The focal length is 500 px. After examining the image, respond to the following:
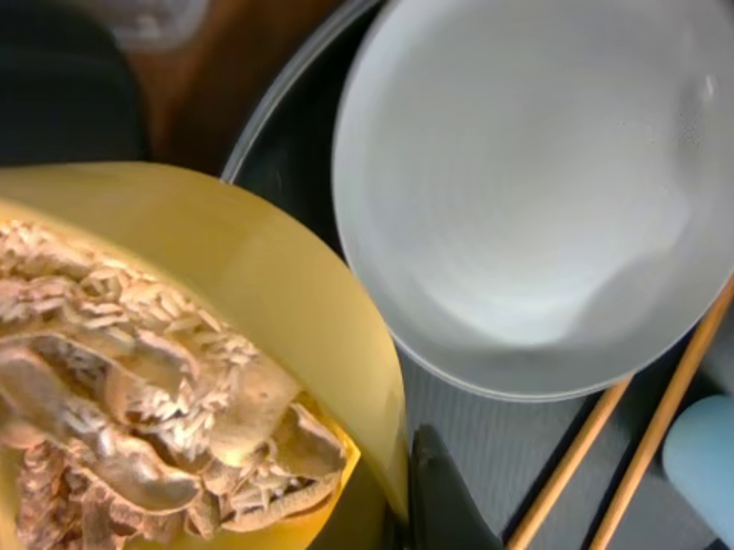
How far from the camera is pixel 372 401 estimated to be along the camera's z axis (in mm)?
83

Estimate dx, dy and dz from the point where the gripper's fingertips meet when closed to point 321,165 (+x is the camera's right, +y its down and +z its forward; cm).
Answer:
(-2.5, -7.7, 10.1)

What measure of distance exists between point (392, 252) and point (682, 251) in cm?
13.7

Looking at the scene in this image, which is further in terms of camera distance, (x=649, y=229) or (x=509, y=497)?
(x=509, y=497)

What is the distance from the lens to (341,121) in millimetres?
182

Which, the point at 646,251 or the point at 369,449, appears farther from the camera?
the point at 646,251

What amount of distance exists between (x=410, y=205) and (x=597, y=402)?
138 millimetres

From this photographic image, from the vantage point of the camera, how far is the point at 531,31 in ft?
0.62

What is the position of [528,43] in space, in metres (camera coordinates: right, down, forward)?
(0.064, -0.092, 0.192)

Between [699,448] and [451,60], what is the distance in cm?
21.1

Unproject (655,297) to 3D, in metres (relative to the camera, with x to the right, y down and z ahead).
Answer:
(0.135, 0.010, 0.221)

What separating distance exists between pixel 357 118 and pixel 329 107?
1.2 cm

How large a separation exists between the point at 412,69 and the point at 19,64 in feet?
0.44

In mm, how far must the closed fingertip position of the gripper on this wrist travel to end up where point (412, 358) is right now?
125

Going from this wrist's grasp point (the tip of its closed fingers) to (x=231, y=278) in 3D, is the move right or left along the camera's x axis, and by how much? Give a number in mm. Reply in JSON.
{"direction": "left", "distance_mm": 28}

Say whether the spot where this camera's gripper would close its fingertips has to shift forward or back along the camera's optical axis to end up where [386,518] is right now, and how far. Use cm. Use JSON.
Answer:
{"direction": "back", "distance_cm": 3.3}

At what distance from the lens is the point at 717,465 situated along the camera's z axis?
208mm

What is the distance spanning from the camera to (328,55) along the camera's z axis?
0.585 feet

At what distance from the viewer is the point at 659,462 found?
25.0 cm

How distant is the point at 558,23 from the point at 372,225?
4.33 inches

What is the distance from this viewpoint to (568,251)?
0.22 meters

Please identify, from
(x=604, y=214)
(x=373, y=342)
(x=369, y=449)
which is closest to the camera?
(x=369, y=449)

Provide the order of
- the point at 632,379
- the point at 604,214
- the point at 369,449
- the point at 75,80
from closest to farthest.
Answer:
1. the point at 369,449
2. the point at 75,80
3. the point at 604,214
4. the point at 632,379

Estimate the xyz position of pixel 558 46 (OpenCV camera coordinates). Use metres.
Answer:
(0.078, -0.093, 0.194)

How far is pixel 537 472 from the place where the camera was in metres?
0.24

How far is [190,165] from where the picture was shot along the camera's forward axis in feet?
0.63
